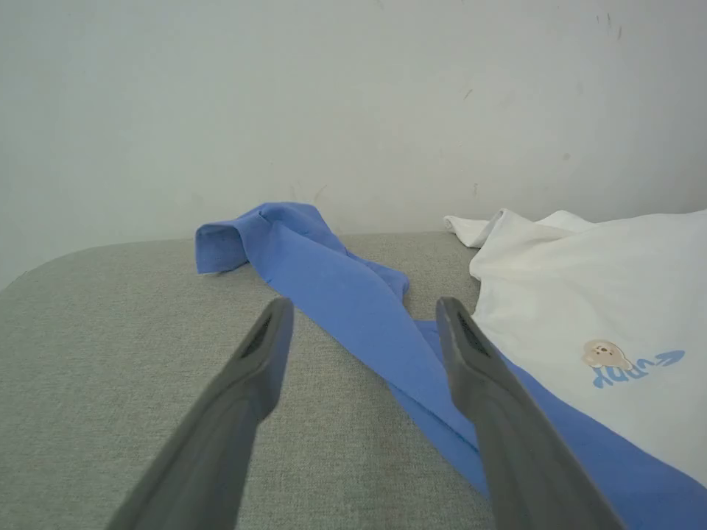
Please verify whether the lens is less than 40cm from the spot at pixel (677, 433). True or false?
True

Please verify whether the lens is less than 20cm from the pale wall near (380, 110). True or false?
False

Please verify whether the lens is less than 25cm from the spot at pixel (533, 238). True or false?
False

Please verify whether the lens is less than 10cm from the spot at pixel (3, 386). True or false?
False

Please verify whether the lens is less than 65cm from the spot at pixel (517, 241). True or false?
True

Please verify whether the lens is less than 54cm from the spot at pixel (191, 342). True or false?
True

